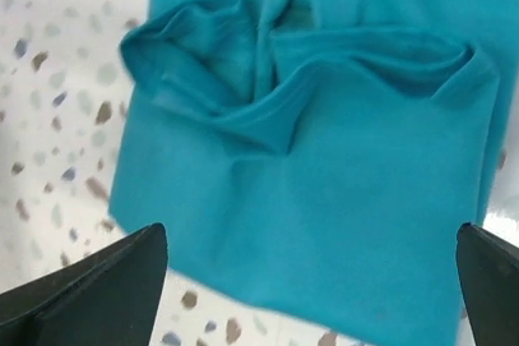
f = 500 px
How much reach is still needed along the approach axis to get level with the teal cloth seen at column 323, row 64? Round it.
Approx. 0.11 metres.
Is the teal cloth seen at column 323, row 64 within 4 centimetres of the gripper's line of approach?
Yes.
